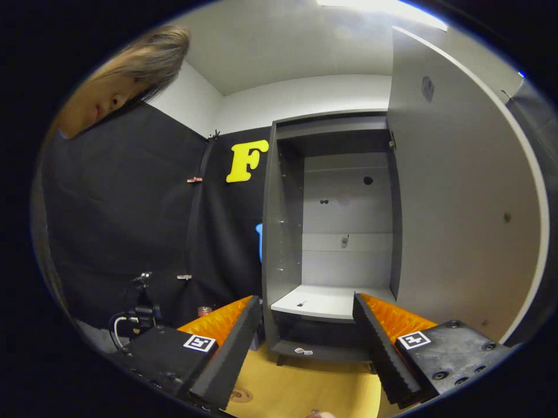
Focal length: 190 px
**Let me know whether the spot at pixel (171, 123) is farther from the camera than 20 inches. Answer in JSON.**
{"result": true}

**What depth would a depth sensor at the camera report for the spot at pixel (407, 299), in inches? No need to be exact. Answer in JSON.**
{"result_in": 11}

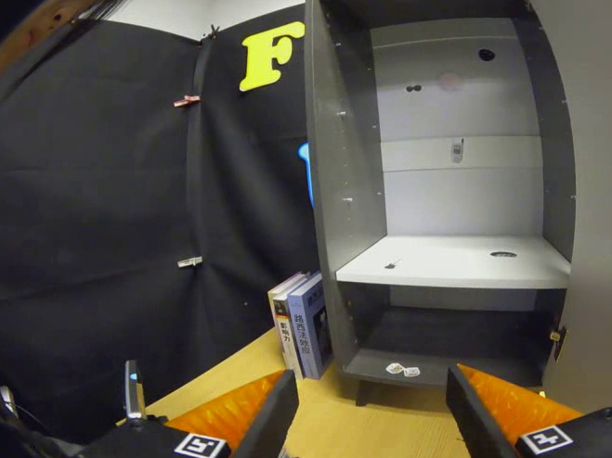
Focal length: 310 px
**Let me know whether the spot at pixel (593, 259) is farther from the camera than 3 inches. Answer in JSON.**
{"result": true}

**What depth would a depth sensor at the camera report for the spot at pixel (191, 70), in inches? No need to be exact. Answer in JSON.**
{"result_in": 40}

